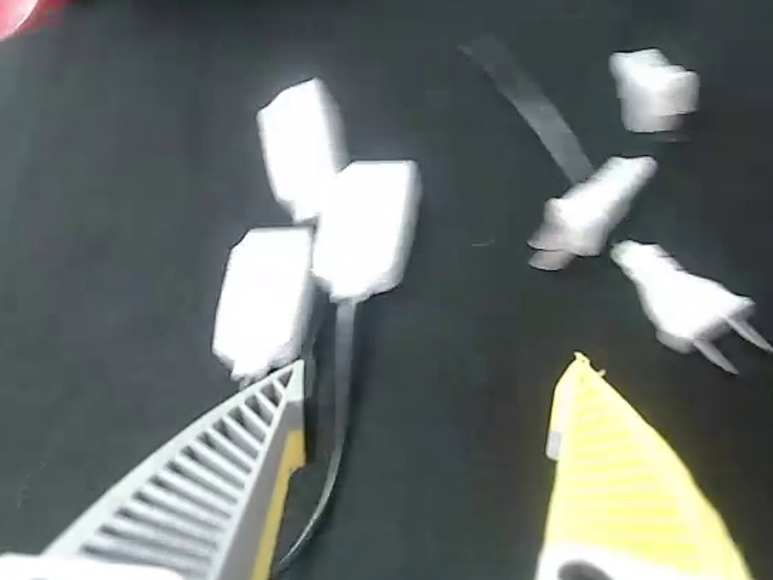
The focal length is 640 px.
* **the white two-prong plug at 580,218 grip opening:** 2 centimeters.
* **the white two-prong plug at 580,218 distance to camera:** 23 centimeters.
